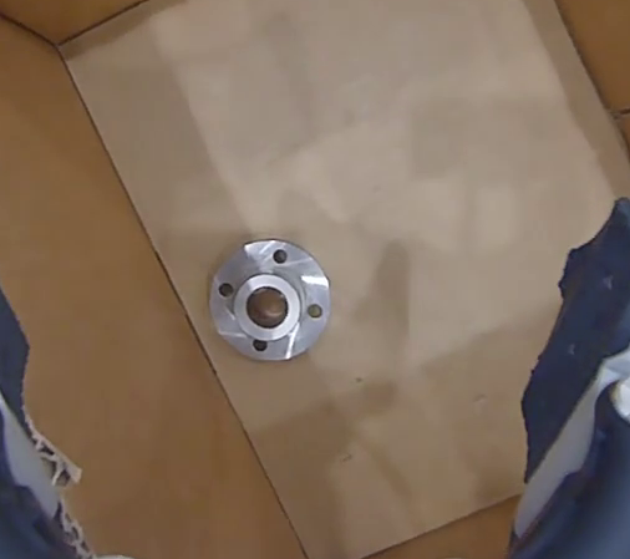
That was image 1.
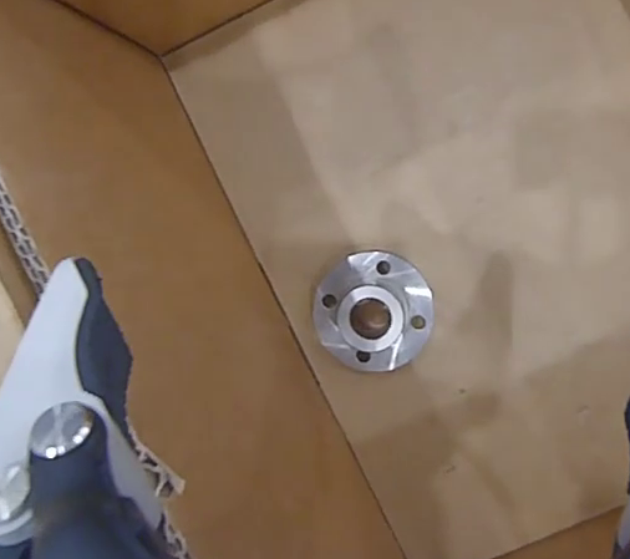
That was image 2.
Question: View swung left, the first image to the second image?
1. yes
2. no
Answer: 1.

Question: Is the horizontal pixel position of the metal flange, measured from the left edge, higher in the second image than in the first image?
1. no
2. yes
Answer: 2.

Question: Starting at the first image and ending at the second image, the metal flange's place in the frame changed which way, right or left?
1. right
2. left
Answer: 1.

